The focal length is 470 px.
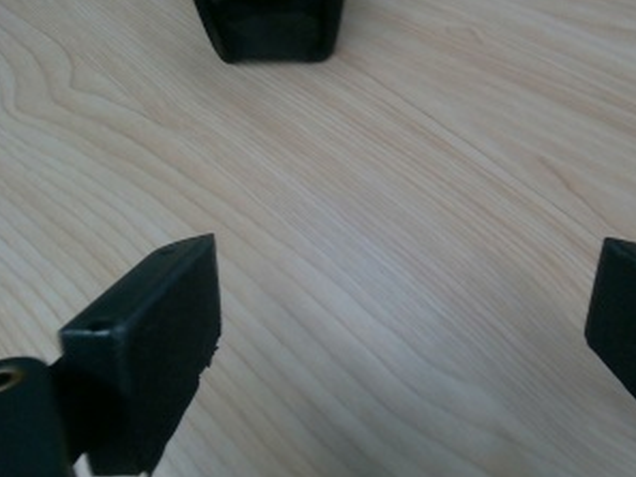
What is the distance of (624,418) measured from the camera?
12.1 centimetres

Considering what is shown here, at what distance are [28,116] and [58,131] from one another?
21 millimetres

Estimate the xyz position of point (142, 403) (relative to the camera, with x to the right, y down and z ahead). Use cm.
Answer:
(-2.5, 2.4, 6.9)

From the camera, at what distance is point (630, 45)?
22.5 cm

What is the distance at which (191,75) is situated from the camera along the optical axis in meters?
0.231

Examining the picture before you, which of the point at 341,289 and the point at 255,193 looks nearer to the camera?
the point at 341,289

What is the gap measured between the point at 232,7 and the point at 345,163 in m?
0.090

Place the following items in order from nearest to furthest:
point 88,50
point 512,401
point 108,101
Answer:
point 512,401, point 108,101, point 88,50

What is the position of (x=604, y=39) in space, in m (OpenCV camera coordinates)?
(0.149, -0.104, 0.230)

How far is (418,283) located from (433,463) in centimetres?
5.5

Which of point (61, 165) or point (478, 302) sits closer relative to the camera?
point (478, 302)

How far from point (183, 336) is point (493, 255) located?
113mm

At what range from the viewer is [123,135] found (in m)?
0.208

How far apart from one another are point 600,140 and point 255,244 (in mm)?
148

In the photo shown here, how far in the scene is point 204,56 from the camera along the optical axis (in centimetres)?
24.1

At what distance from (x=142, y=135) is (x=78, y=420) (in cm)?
16.3

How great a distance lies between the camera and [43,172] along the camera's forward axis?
0.648 feet

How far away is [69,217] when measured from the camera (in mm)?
181

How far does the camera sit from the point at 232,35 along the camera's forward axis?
0.220 meters

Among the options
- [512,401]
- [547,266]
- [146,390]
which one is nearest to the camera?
[146,390]

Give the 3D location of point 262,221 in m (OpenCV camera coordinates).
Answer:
(-0.020, -0.006, 0.173)

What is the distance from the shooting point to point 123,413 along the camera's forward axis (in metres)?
0.066

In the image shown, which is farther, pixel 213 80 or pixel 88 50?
pixel 88 50
